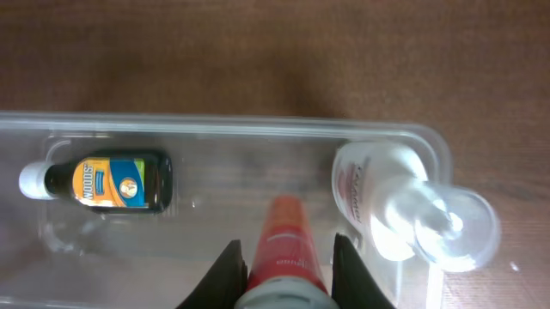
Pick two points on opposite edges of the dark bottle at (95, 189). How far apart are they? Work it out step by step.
True span: about 4.7 cm
Opposite edges: (95, 152), (95, 211)
Span in pixels = 211 - 152 = 59 px
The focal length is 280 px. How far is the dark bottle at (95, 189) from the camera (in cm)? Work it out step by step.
Depth = focal length * true span / span in pixels = 280 * 4.7 / 59 = 22.3 cm
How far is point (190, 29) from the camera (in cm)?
24.2
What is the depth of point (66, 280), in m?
0.26
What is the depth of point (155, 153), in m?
0.23
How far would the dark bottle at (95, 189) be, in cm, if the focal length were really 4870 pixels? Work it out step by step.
Depth = focal length * true span / span in pixels = 4870 * 4.7 / 59 = 387.9 cm
